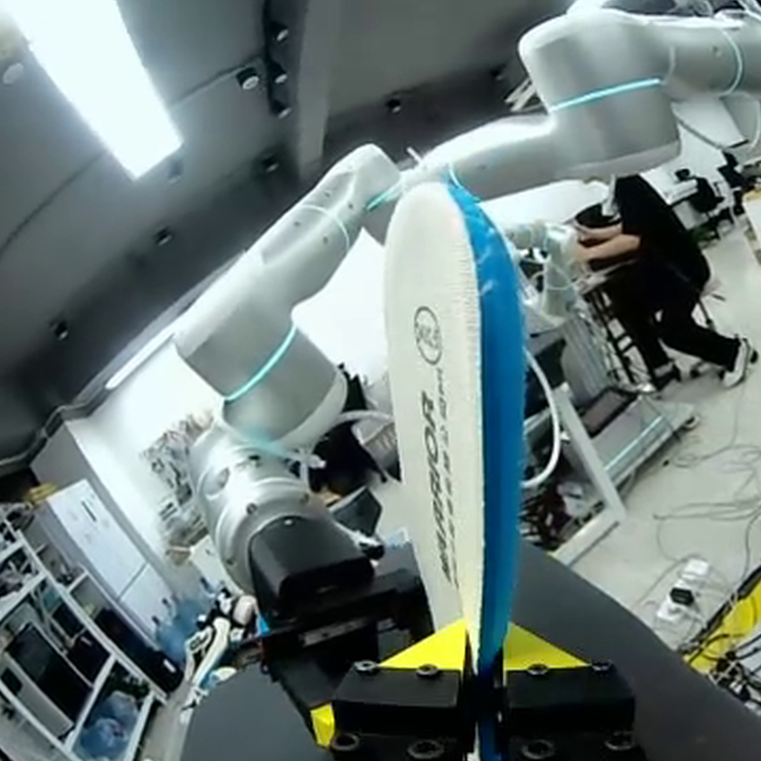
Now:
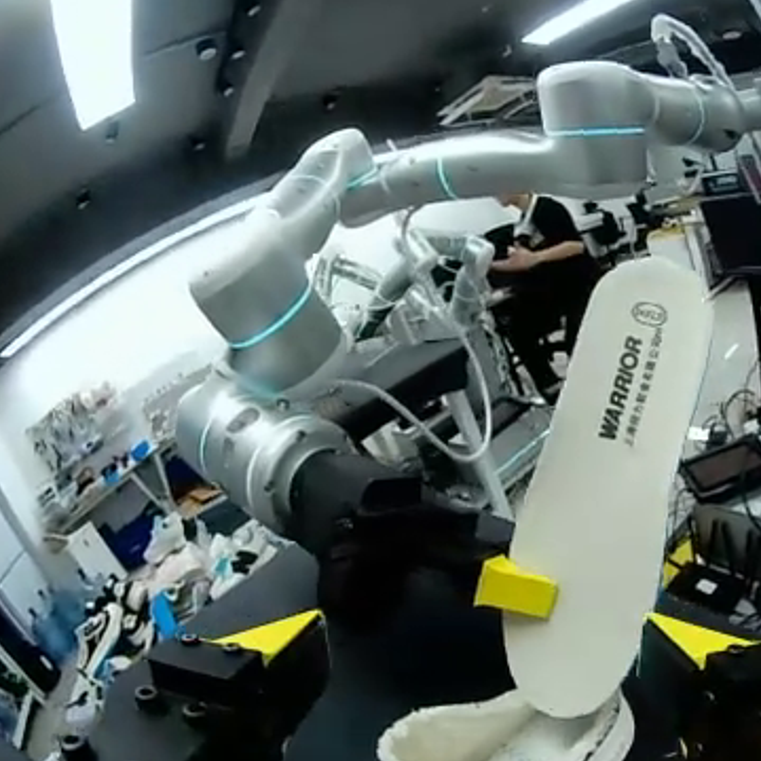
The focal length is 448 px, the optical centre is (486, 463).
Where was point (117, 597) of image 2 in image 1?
[224, 612]
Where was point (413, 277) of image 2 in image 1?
hidden
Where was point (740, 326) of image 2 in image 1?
out of view
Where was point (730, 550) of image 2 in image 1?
out of view
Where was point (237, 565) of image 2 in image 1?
hidden
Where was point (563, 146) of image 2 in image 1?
[569, 121]
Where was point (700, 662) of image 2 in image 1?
on the gripper
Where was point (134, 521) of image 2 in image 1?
hidden
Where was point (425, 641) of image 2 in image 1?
hidden
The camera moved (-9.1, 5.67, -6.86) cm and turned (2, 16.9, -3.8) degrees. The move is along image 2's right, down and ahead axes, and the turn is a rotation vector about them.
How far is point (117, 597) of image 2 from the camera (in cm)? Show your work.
Match in image 1: (224, 612)
Lens distortion: too large to triangulate
Depth ≈ 100.2 cm
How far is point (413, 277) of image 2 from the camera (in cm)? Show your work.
Match in image 1: hidden, so can't triangulate
Depth ≈ 136.9 cm
